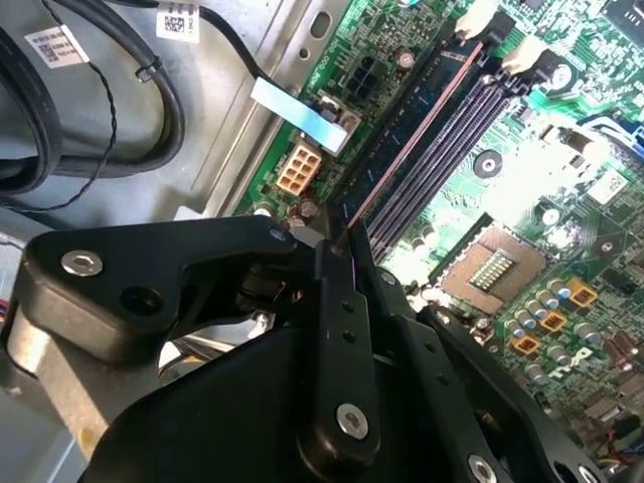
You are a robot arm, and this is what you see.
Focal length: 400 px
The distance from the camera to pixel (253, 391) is 7 cm.
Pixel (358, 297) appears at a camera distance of 10 cm.
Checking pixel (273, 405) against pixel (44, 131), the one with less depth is pixel (273, 405).
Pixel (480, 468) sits 6 cm from the camera.
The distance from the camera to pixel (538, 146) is 16 cm.
